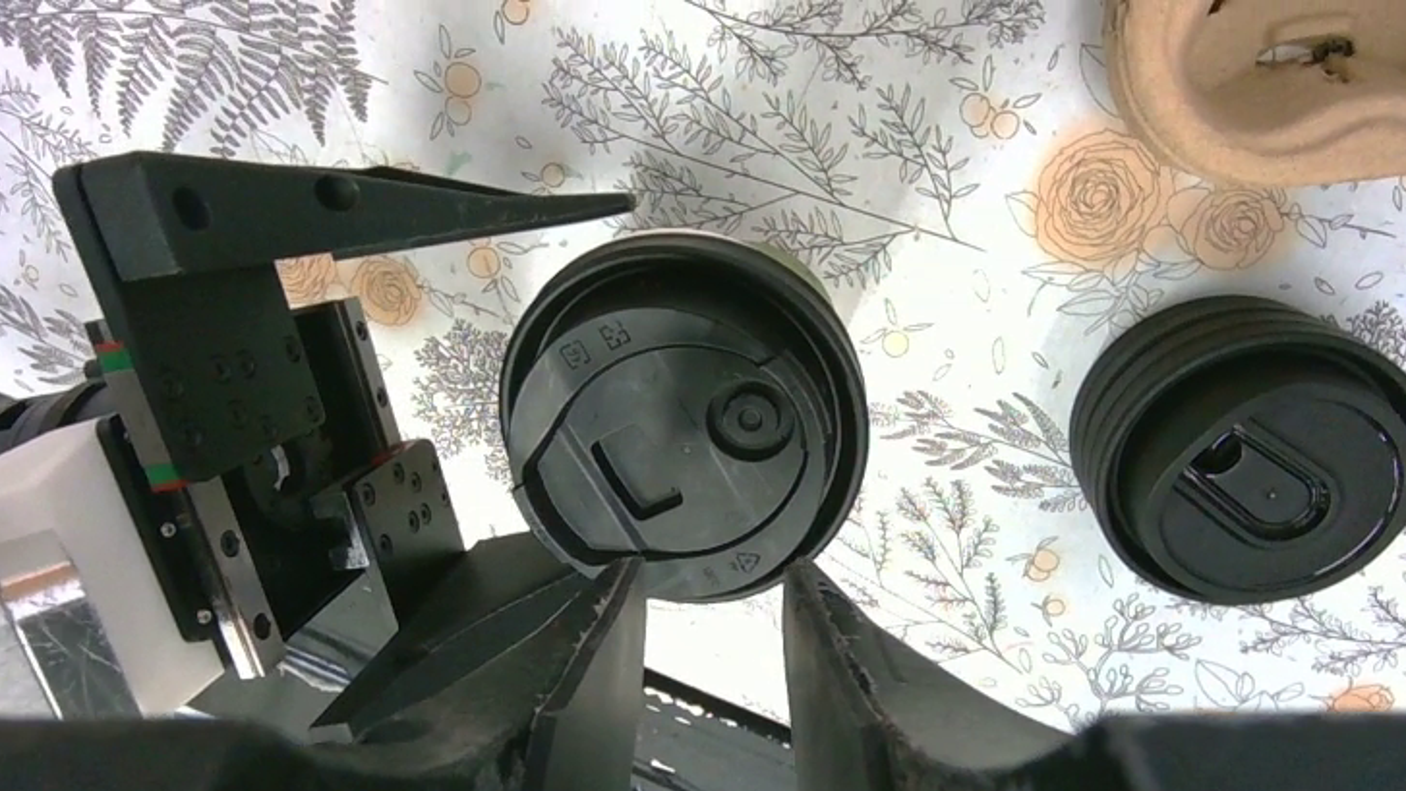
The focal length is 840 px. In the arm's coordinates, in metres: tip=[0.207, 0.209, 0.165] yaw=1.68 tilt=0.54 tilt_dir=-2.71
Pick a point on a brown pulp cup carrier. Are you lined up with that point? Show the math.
Brown pulp cup carrier: at (1273, 91)
Where the gripper would land: (746, 496)
Gap right in the picture ≈ 0.120 m
Gap up in the picture ≈ 0.084 m
Picture right, in the arm's axes = (cos(yaw), sin(yaw)) = (cos(1.68), sin(1.68)) = (-0.109, 0.994)
Picture up, in the arm's axes = (-sin(yaw), cos(yaw)) = (-0.994, -0.109)
Move = gap right * picture right + gap up * picture up = 0.120 * (-0.109, 0.994) + 0.084 * (-0.994, -0.109) = (-0.097, 0.110) m
New position = tip + move = (0.207, 0.209) + (-0.097, 0.110) = (0.110, 0.319) m
Length of the move = sqrt((-0.097)^2 + 0.110^2) = 0.147 m
Lined up (within 0.02 m)? 0.147 >= 0.02, so no
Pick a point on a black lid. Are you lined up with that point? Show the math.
Black lid: at (1252, 424)
Where the gripper would land: (746, 496)
Gap right in the picture ≈ 0.128 m
Gap up in the picture ≈ 0.001 m
Picture right, in the arm's axes = (cos(yaw), sin(yaw)) = (cos(1.68), sin(1.68)) = (-0.109, 0.994)
Picture up, in the arm's axes = (-sin(yaw), cos(yaw)) = (-0.994, -0.109)
Move = gap right * picture right + gap up * picture up = 0.128 * (-0.109, 0.994) + 0.001 * (-0.994, -0.109) = (-0.015, 0.127) m
New position = tip + move = (0.207, 0.209) + (-0.015, 0.127) = (0.192, 0.336) m
Length of the move = sqrt((-0.015)^2 + 0.127^2) = 0.128 m
Lined up (within 0.02 m)? 0.128 >= 0.02, so no
